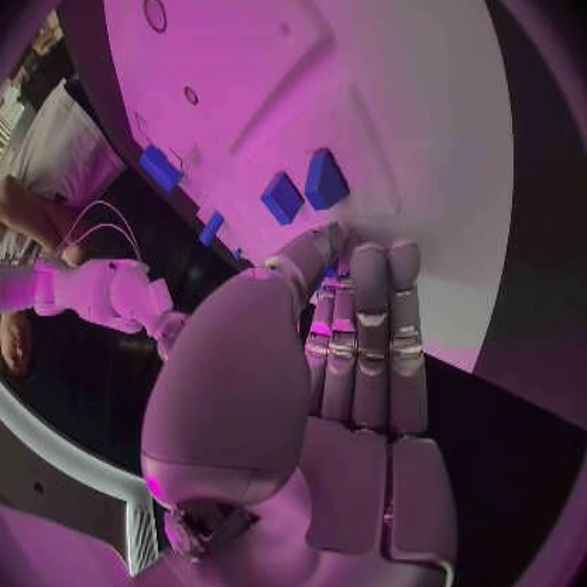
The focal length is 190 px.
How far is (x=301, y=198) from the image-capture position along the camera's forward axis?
0.367 feet

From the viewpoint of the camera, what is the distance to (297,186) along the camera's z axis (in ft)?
0.35

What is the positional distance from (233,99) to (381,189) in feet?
0.28

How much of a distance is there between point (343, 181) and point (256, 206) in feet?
0.35

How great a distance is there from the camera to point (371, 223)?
0.10m

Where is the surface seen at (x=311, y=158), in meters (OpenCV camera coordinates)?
(0.009, -0.054, 0.087)

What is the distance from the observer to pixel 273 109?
0.256 feet

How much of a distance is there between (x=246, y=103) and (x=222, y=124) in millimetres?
33

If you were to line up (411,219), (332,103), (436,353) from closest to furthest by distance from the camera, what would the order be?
(332,103), (411,219), (436,353)

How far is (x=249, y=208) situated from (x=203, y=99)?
98mm

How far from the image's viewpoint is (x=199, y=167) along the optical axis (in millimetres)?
177

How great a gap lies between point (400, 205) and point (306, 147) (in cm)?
5.1

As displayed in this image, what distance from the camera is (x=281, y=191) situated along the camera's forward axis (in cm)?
10.4

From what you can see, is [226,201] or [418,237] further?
[226,201]

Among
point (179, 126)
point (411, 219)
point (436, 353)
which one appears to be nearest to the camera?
point (411, 219)

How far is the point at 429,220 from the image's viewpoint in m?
0.08

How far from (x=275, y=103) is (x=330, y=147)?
32 mm

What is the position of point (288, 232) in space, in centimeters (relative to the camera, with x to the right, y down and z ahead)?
(-0.4, -4.5, 17.0)

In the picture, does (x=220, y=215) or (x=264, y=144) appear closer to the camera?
(x=264, y=144)

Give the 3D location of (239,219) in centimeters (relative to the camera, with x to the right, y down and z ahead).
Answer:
(-6.5, -7.2, 21.9)

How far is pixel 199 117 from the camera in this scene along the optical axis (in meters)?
0.11

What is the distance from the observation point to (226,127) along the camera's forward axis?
0.10 m

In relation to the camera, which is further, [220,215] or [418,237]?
[220,215]
